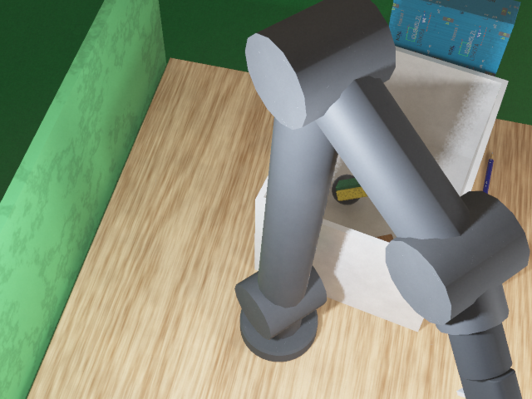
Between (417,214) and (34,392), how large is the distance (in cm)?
77.6

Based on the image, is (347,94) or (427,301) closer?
(347,94)

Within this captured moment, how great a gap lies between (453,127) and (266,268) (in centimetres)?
56.9

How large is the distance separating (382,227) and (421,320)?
0.212 metres

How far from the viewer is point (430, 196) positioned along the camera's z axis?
2.495 feet

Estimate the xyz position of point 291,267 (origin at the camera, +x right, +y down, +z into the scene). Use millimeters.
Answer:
(34, 91, 1066)

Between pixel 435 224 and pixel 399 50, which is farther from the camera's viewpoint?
pixel 399 50

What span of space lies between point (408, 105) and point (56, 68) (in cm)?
170.9

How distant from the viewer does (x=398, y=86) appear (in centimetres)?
145.9

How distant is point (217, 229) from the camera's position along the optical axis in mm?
1440

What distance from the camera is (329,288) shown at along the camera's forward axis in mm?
1336

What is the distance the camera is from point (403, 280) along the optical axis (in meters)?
0.819

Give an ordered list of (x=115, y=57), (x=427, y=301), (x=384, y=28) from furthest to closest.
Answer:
(x=115, y=57) → (x=427, y=301) → (x=384, y=28)

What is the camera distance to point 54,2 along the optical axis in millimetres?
3020

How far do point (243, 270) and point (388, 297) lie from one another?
10.42 inches

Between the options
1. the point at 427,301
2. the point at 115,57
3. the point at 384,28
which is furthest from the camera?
the point at 115,57

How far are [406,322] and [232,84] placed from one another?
62.4 cm

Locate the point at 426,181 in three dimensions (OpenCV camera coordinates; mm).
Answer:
(154, -17, 759)

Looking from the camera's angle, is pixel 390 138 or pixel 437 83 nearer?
pixel 390 138

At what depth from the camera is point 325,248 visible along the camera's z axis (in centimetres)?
124.2

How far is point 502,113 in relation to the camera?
2744 mm

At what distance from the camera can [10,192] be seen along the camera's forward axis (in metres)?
1.113

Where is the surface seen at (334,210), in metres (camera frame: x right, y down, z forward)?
(0.127, 0.021, 1.462)
